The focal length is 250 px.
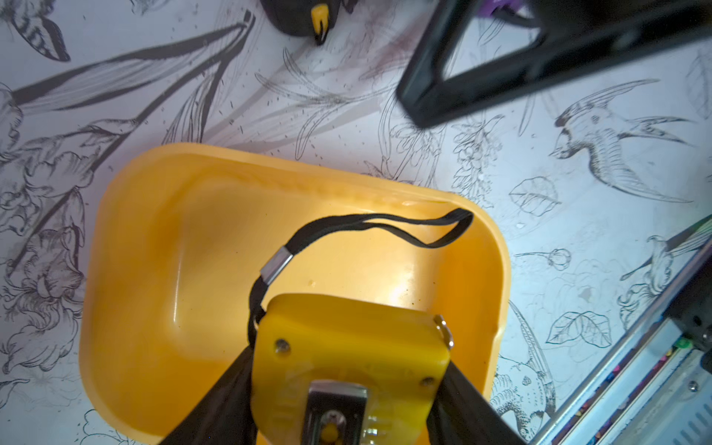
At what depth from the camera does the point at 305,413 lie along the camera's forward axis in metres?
0.068

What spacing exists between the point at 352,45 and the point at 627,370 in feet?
1.240

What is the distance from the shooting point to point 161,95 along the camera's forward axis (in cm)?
19.6

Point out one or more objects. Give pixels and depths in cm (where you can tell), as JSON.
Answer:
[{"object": "yellow tape measure", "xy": [347, 347], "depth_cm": 6.7}, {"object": "black-and-yellow tape measure", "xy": [305, 15], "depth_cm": 17.0}, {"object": "storage box", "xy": [162, 238]}]

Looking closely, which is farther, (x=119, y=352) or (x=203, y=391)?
(x=203, y=391)

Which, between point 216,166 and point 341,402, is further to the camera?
point 216,166

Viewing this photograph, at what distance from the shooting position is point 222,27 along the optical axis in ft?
0.648

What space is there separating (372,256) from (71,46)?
279 mm

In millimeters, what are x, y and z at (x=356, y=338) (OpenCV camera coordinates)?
(3, 30, 68)

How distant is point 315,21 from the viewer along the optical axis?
0.170 meters

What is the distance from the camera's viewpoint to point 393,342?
0.226ft

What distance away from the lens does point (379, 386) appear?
0.070 m

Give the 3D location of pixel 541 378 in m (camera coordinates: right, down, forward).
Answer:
(0.181, 0.139, 0.231)

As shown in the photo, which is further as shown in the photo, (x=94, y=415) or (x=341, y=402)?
(x=94, y=415)

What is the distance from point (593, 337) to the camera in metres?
0.234

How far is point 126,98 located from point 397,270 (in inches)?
9.88

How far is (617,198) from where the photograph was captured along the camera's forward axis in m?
0.231
